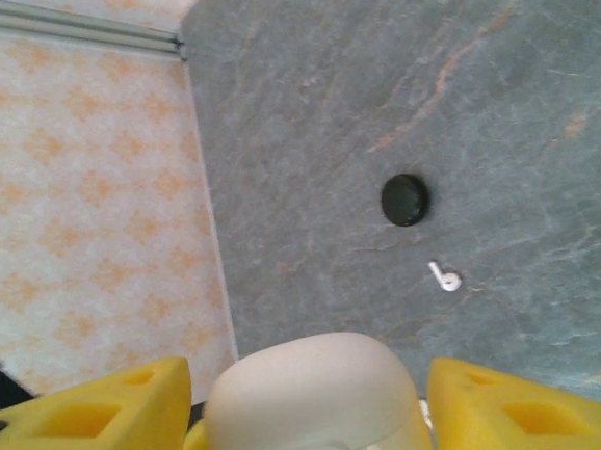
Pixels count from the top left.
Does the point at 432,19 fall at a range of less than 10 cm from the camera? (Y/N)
N
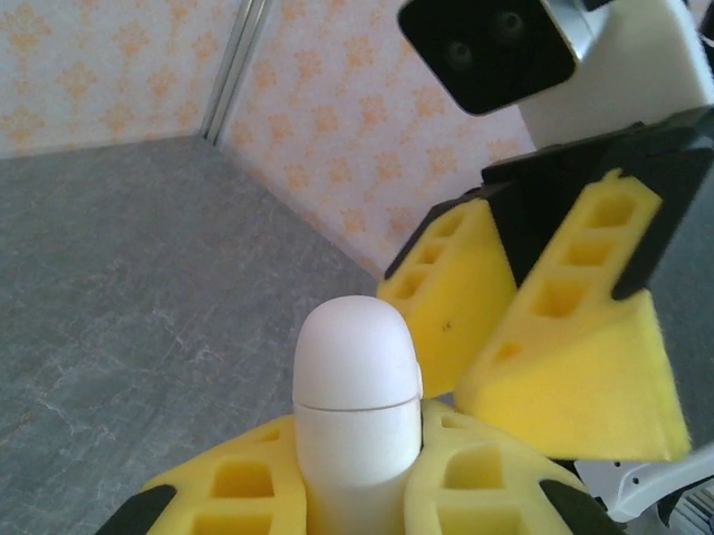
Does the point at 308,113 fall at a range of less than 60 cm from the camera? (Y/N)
N
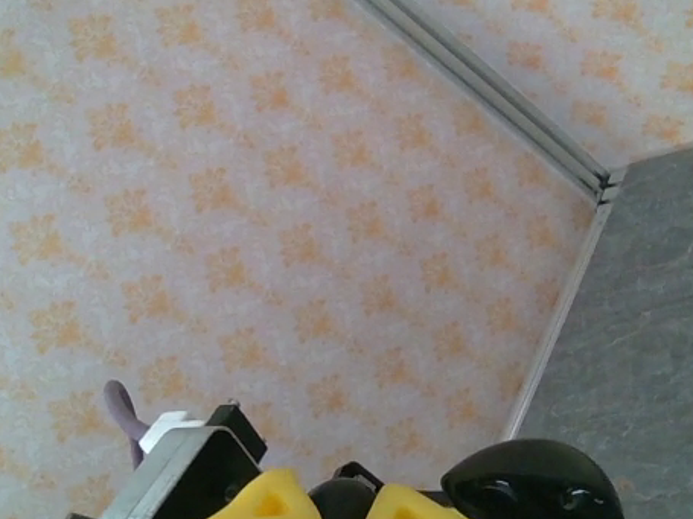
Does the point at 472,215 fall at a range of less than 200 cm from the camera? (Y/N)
Y
